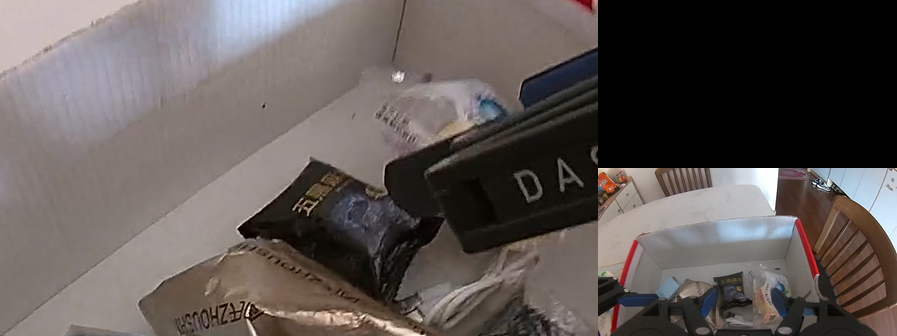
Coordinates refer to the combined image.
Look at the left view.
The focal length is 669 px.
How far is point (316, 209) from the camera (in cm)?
25.6
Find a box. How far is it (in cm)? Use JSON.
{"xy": [102, 113], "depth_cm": 21.6}
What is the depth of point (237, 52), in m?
0.26
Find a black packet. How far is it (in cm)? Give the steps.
Pixel: (351, 220)
Opposite edges: (278, 196), (410, 262)
Apparent span = √((410 - 278)² + (262 - 196)²) = 148 px
Real span ≈ 5.8 cm
Depth = focal length × real span / apparent span = 669 × 5.8 / 148 = 26.2 cm
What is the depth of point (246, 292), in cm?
19.9
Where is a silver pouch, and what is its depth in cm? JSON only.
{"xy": [298, 326], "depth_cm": 19.9}
